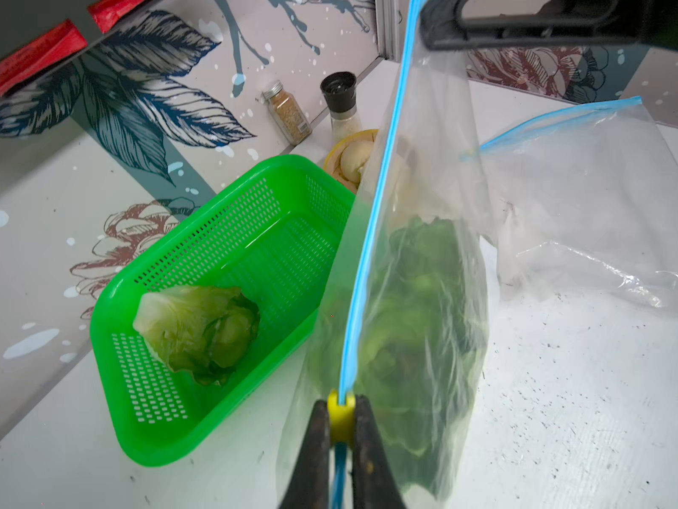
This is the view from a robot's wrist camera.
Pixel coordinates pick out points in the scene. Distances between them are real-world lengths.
measured distance point 515,408 to point 67,140: 65.7 cm
point 605,225 range from camera: 40.9 cm
deeper object, point 67,140 vs point 95,24: point 67,140
distance from point 95,24 to point 228,358: 34.6 cm
